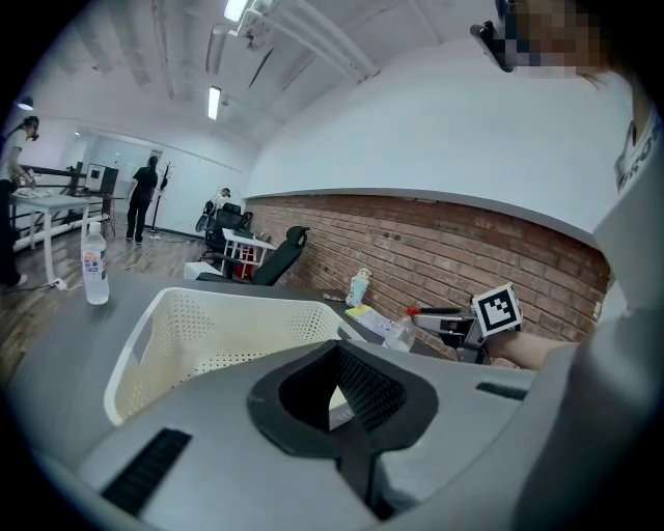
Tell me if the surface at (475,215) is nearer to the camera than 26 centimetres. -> No
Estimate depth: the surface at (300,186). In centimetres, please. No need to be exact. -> Around 146 centimetres
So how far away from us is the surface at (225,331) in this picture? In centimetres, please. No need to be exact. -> Around 28 centimetres
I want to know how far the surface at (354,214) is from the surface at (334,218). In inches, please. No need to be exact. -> Around 8 inches
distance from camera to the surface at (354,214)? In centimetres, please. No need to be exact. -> Around 109 centimetres
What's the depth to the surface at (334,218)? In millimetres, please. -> Around 1232 millimetres
